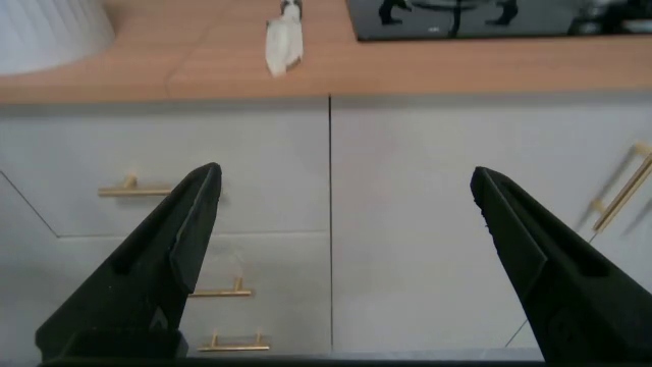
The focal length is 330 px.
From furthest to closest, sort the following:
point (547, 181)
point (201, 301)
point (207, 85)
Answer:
point (201, 301) → point (547, 181) → point (207, 85)

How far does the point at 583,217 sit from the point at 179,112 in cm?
54.4

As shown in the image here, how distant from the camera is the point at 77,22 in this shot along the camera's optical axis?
13.75 inches

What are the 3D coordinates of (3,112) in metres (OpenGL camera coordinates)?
(-0.312, 0.069, -0.316)

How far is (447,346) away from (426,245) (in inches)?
19.07

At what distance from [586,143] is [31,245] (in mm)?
744

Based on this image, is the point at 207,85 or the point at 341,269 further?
the point at 341,269

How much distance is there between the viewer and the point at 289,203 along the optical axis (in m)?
0.423

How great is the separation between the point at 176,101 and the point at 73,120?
0.112 meters

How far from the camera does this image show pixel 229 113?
32.2 cm

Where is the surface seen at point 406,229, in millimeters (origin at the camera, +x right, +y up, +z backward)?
(119, -67, -472)

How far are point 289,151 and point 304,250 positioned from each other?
7.87 inches

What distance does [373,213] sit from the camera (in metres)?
0.442

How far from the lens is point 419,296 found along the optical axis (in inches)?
25.08

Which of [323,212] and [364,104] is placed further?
[323,212]

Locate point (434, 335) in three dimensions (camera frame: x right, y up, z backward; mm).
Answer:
(269, -372, -797)

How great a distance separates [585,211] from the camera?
0.453 metres

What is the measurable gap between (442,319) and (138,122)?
69.9 centimetres

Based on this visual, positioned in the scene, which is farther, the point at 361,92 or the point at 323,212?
the point at 323,212

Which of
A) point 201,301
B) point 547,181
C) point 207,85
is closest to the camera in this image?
point 207,85

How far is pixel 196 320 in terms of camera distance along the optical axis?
690mm

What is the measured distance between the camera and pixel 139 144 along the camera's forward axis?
34.9 centimetres

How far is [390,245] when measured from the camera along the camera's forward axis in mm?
503
